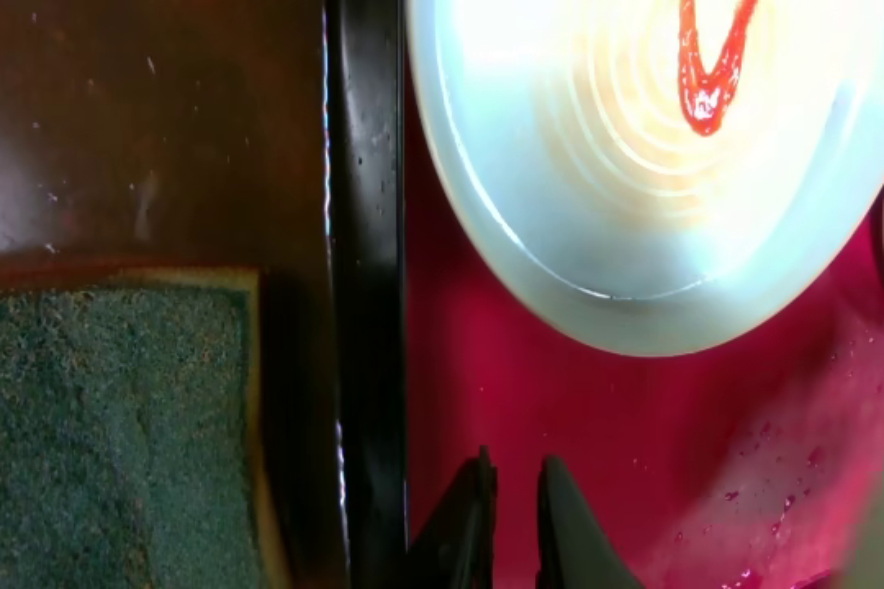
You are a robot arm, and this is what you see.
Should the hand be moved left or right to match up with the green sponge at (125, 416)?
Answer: Pretty sure it's left.
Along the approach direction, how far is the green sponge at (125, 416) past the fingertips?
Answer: I'd say 0.7 cm.
